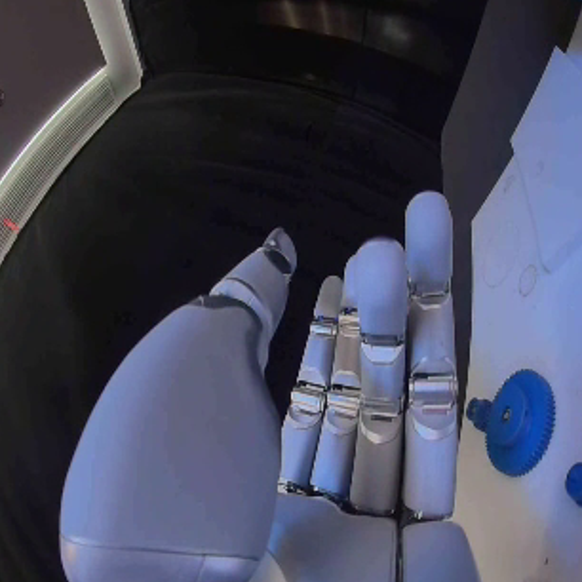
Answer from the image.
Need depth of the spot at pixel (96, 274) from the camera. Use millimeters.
680
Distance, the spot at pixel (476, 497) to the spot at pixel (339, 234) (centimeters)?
61.9
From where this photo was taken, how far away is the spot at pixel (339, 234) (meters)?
0.720
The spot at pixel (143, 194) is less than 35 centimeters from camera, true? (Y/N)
N
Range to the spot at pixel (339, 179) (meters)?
0.815
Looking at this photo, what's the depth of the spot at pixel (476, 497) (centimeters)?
15.6
